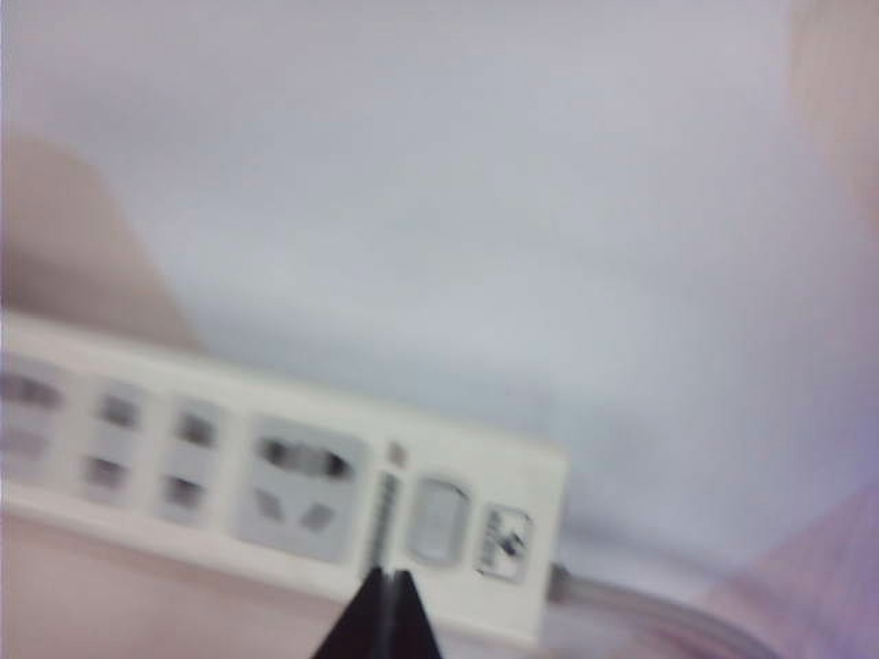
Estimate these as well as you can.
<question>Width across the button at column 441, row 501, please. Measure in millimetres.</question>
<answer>14 mm</answer>
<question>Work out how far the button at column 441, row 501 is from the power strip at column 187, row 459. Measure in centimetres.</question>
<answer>7.1 cm</answer>
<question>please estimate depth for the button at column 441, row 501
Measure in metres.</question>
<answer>0.170 m</answer>
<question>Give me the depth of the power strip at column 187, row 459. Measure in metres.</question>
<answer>0.173 m</answer>
